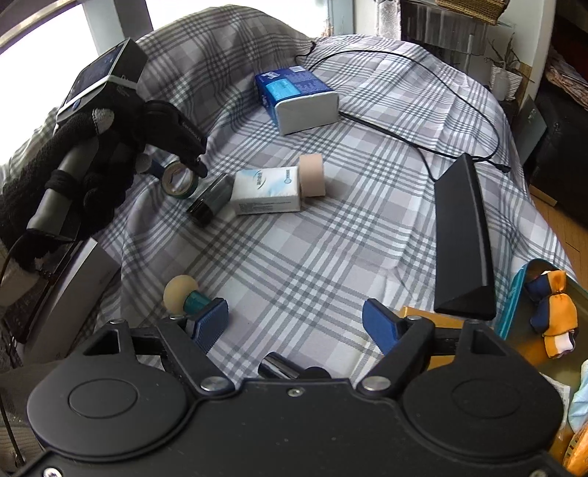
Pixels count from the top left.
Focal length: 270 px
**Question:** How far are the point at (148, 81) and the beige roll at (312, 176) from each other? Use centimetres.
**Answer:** 28.7 cm

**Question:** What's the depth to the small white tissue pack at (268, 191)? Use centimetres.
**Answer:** 28.9 cm

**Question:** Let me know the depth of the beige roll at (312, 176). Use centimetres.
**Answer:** 28.1 cm

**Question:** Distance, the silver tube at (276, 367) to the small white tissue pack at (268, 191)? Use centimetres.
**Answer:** 17.8 cm

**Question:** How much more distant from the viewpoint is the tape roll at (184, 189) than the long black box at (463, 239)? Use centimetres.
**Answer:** 9.0 cm

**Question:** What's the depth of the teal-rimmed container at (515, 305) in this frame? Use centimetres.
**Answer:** 19.5 cm

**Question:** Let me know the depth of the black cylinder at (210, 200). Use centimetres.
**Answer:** 30.1 cm

